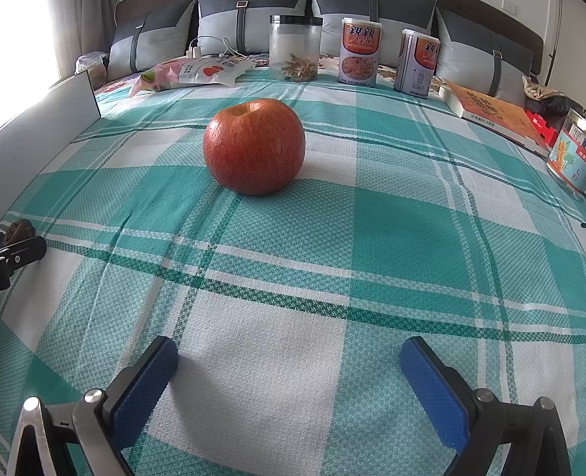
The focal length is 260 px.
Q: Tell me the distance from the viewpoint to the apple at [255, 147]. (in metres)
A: Around 0.135 metres
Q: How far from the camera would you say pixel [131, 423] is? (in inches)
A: Around 2.1 inches
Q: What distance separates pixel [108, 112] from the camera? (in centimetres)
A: Around 34.1 centimetres
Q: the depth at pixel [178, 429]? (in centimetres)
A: Around 7.5 centimetres
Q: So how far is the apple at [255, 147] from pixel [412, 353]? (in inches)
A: Around 4.9 inches
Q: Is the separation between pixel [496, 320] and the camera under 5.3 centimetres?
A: No
